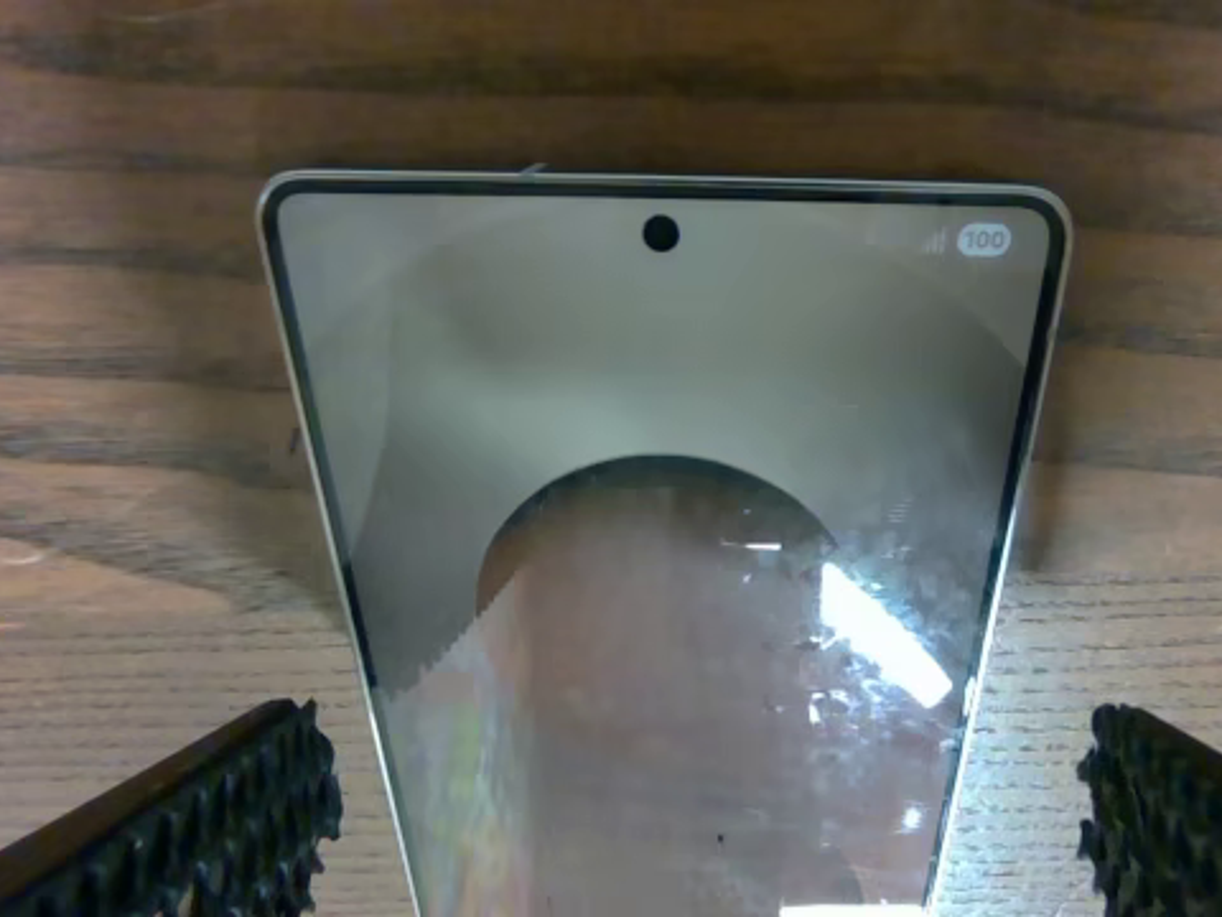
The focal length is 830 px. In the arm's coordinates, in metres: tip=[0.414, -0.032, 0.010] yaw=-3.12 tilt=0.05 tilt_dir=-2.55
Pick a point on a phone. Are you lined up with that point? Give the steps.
Phone: at (670, 385)
Going straight down, the gripper lands at: (713, 666)
Gap right in the picture ≈ -0.004 m
Gap up in the picture ≈ 0.039 m
Picture right, in the arm's axes = (cos(yaw), sin(yaw)) = (cos(-3.12), sin(-3.12)) = (-1.000, -0.022)
Picture up, in the arm's axes = (-sin(yaw), cos(yaw)) = (0.022, -1.000)
Move = gap right × picture right + gap up × picture up = -0.004 × (-1.000, -0.022) + 0.039 × (0.022, -1.000) = (0.005, -0.039) m
Target = tip + move = (0.414, -0.032) + (0.005, -0.039) = (0.419, -0.071) m
Distance to move = √(0.005² + (-0.039)²) = 0.039 m
Lined up (within 0.02 m)? 0.039 ≥ 0.02, so no
